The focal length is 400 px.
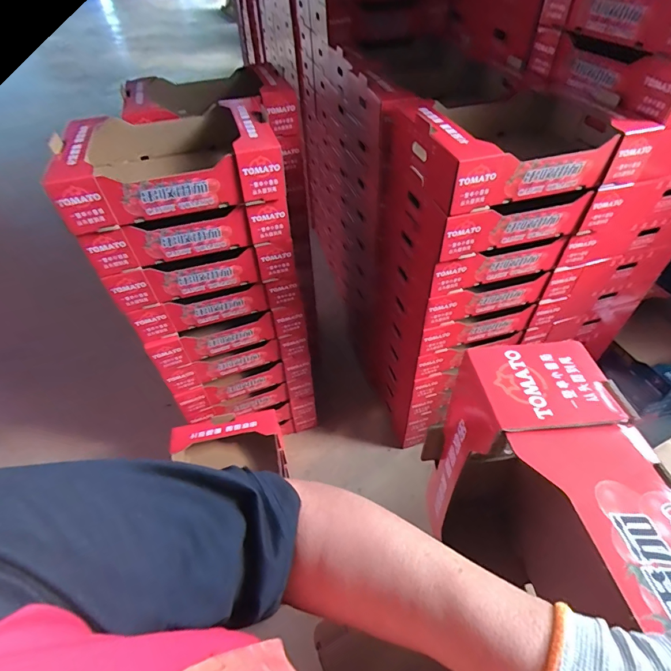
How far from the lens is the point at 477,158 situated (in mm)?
647

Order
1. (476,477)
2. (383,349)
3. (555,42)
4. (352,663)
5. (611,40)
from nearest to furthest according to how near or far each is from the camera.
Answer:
(352,663) < (476,477) < (611,40) < (555,42) < (383,349)

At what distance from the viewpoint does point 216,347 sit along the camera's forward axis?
1028 millimetres

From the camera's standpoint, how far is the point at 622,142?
2.283 ft

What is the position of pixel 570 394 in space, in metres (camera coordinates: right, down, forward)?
(0.180, 0.045, 0.302)

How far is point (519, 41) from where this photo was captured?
109.7cm

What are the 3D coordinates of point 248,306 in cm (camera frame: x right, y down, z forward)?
(-21.6, -7.2, 97.9)

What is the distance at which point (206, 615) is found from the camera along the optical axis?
0.662 feet

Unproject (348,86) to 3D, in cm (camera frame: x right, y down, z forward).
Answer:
(3.7, -71.0, 113.0)

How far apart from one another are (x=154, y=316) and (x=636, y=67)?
1.088m

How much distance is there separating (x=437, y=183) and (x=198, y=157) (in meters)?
0.581

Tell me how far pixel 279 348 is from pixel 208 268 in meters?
0.334

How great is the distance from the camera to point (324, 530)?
0.807 ft

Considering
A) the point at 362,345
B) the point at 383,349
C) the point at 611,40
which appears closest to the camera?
the point at 611,40

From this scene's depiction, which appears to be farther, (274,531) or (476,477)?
(476,477)

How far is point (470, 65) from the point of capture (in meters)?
1.149

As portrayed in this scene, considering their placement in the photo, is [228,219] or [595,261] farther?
[595,261]

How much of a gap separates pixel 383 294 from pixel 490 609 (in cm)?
104.5

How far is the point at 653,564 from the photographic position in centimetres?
22.2

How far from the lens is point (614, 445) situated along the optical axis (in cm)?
27.4

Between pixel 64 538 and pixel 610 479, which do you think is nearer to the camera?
pixel 64 538

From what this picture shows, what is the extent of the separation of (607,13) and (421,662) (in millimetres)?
1102

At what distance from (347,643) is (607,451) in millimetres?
359
